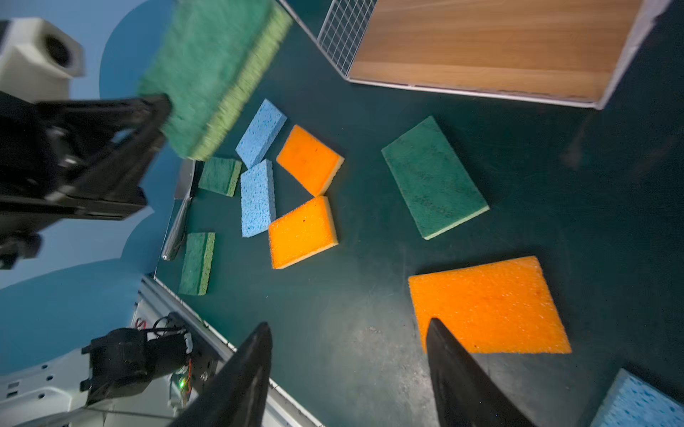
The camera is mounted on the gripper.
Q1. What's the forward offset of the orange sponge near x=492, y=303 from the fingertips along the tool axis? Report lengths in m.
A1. That'd be 0.093 metres.

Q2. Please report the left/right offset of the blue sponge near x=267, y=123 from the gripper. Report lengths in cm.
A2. About 15.1 centimetres left.

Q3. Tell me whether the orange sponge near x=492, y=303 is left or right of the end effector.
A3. My answer: right.

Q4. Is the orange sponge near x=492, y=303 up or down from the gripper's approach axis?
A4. Go down.

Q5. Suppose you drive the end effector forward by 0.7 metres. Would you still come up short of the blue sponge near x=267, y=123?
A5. No.

